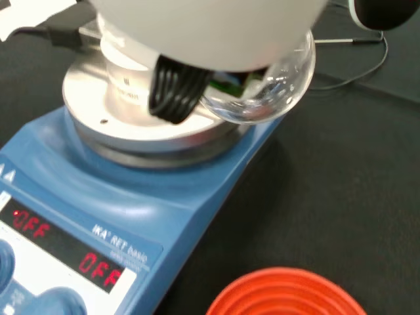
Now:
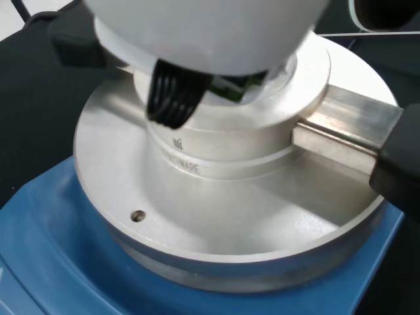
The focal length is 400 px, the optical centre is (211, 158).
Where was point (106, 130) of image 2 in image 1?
[83, 82]
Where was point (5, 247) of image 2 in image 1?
[15, 157]
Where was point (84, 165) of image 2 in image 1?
[70, 99]
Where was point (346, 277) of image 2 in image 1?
[228, 162]
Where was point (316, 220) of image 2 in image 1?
[204, 120]
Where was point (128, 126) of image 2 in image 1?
[96, 79]
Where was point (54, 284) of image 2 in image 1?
[51, 173]
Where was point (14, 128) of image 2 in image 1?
[4, 107]
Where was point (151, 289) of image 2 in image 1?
[112, 172]
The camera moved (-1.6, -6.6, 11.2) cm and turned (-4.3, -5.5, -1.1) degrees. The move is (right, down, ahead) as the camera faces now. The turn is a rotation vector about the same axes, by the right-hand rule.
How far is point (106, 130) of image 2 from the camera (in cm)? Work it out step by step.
Match in image 1: (83, 82)
Lens distortion: small
With the camera's turn undone = (83, 82) rotated by (4.3, 5.5, 1.1) degrees = (124, 51)
Parallax in y = 51 − 130 = -79 px
Pixels from centre = 51 − 158 = -107 px
Depth = (focal length × move down − pixels from centre × move ahead) / parallax = (400 × (-6.6) − (-107) × 11.2) / (-79) = (-2640 − (-1198.4)) / (-79) = -1441.6 / (-79) = 18.2 cm
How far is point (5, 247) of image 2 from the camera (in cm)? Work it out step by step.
Match in image 1: (15, 157)
Lens distortion: small
With the camera's turn undone = (15, 157) rotated by (4.3, 5.5, 1.1) degrees = (60, 124)
Parallax in y = 124 − 247 = -123 px
Pixels from centre = 124 − 158 = -34 px
Depth = (focal length × move down − pixels from centre × move ahead) / parallax = (400 × (-6.6) − (-34) × 11.2) / (-123) = (-2640 − (-380.8)) / (-123) = -2259.2 / (-123) = 18.4 cm
